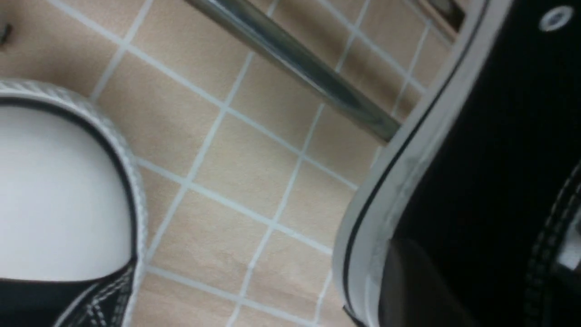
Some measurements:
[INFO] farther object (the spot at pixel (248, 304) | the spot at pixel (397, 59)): the spot at pixel (397, 59)
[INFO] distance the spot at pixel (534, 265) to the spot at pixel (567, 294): 0.011 m
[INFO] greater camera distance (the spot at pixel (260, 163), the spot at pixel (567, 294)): the spot at pixel (260, 163)
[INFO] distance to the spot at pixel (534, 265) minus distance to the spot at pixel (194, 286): -0.090 m
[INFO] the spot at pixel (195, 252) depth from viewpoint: 0.187 m
